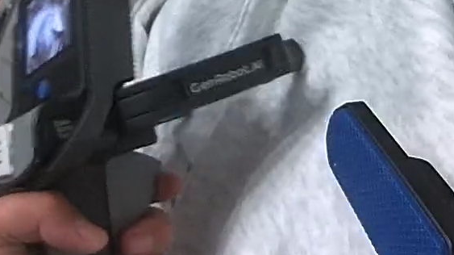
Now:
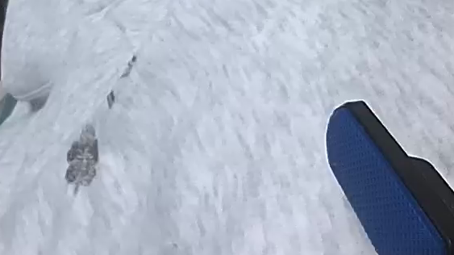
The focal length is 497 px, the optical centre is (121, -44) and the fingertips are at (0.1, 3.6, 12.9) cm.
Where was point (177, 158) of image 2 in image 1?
[227, 246]
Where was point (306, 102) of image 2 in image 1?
[320, 188]
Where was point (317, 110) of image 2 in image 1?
[328, 192]
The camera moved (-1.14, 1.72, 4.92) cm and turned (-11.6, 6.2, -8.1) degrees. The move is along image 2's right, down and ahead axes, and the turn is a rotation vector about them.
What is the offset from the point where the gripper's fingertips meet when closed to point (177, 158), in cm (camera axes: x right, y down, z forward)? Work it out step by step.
In image 1: (227, 246)
Lens distortion: too large to triangulate
Estimated depth ≈ 18.7 cm
Right of the camera ≈ 2.2 cm
Down from the camera ≈ 8.1 cm
From the fingertips = (right, down, depth) - fingertips = (2.2, 8.1, 18.7) - (0.1, 3.6, 12.9) = (2.1, 4.5, 5.8) cm
Would the fingertips close on that exact spot? no
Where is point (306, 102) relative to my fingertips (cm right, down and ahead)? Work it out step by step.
In image 1: (320, 188)
Lens distortion: too large to triangulate
Estimated depth ≈ 14.7 cm
Right of the camera ≈ 5.9 cm
Down from the camera ≈ 4.7 cm
From the fingertips = (right, down, depth) - fingertips = (5.9, 4.7, 14.7) - (0.1, 3.6, 12.9) = (5.8, 1.1, 1.8) cm
Would the fingertips close on that exact spot? no
